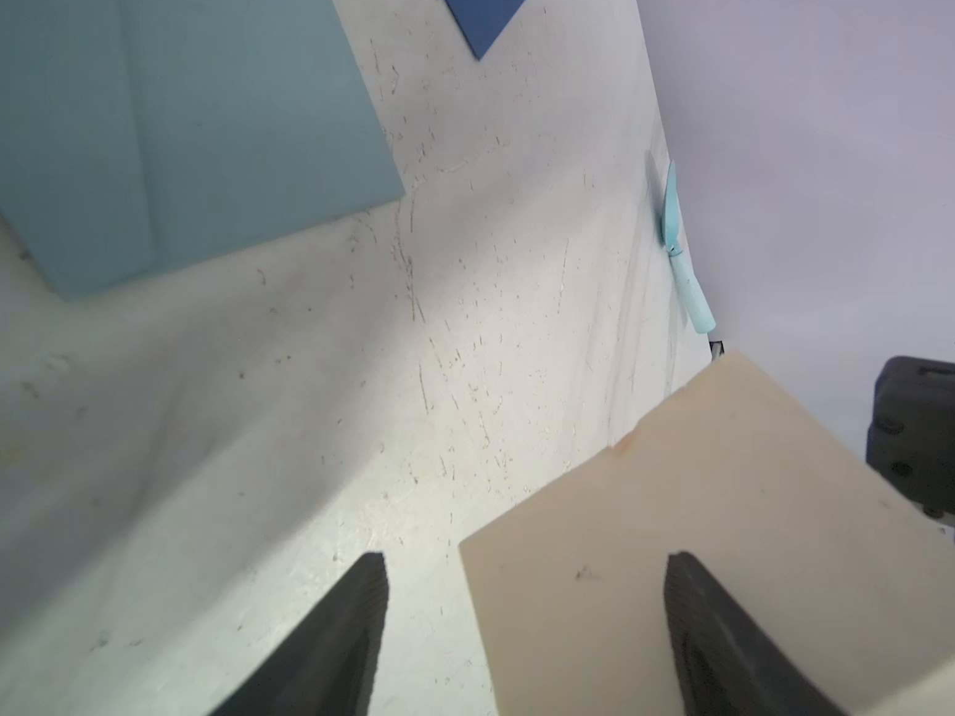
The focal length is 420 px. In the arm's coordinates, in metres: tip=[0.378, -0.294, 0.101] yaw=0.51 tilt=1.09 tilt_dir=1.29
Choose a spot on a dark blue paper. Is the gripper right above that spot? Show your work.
Dark blue paper: pixel (487, 0)
Spot straight below the gripper: (341, 529)
Error right in the picture ≈ 0.056 m
Error up in the picture ≈ 0.253 m
Picture right, in the arm's axes = (cos(yaw), sin(yaw)) = (cos(0.51), sin(0.51)) = (0.873, 0.488)
Picture up, in the arm's axes = (-sin(yaw), cos(yaw)) = (-0.488, 0.873)
Move = error right × picture right + error up × picture up = 0.056 × (0.873, 0.488) + 0.253 × (-0.488, 0.873) = (-0.075, 0.248) m
Goal = tip + move = (0.378, -0.294) + (-0.075, 0.248) = (0.303, -0.046) m
Length of the move = √((-0.075)² + 0.248²) = 0.259 m
Lined up (within 0.02 m)? 0.259 ≥ 0.02, so no
